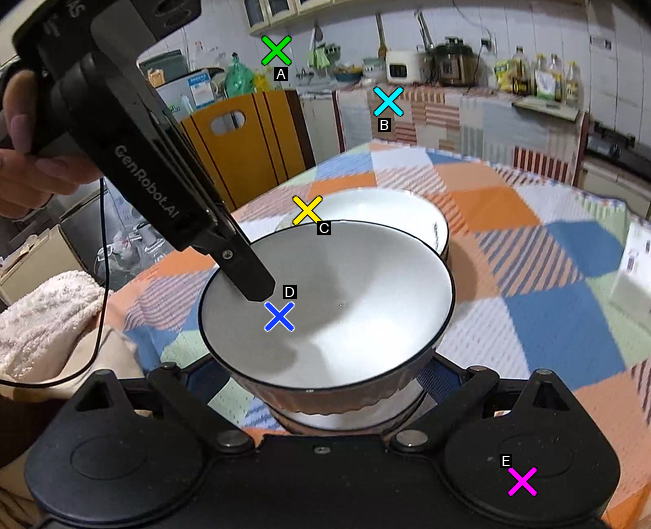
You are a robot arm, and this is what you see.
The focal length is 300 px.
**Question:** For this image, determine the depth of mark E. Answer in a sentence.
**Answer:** The camera is 1.5 inches from mark E.

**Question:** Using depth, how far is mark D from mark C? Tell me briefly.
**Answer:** approx 10.2 inches

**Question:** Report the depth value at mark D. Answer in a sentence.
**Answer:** The camera is 6.7 inches from mark D.

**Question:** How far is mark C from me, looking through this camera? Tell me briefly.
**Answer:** 15.8 inches, roughly.

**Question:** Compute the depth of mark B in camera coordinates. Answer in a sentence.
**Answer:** The camera is 53.6 inches from mark B.

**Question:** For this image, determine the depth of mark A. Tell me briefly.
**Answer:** Close to 80.8 inches.

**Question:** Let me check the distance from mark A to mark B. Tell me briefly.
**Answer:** roughly 57.6 inches

